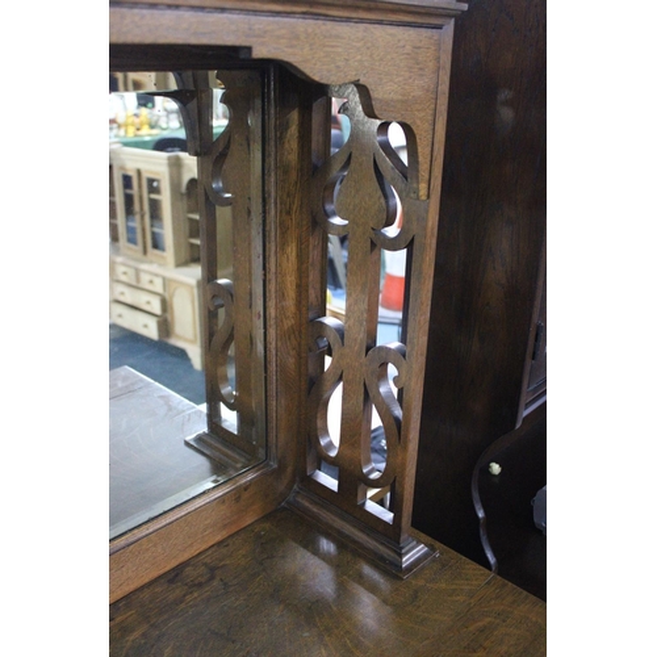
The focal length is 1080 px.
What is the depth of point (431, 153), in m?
0.89
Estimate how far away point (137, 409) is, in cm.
99.2
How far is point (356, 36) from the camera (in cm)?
79.7
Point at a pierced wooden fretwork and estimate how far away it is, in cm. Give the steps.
Position in the image: (352, 344)
Opposite edges: (352, 84), (392, 569)
Size in the image = √((392 - 352)² + (569 - 84)²) = 487 px
Real size ≈ 45.0 cm
Distance = focal length × real size / size in the image = 1080 × 45.0 / 487 = 99.8 cm
